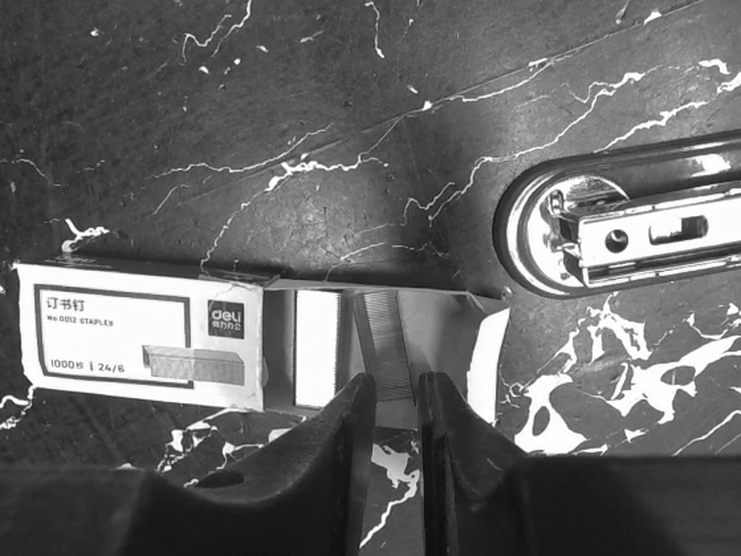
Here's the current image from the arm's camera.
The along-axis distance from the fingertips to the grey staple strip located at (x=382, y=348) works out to 0.9 cm.
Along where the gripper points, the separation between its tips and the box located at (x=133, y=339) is 0.6 cm.
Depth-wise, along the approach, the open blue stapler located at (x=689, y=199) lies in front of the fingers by 1.0 cm.
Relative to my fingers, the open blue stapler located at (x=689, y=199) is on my right.
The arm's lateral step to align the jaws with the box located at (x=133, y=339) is 7.1 cm to the left.
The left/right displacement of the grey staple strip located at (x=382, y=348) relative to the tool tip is 0.4 cm to the left.
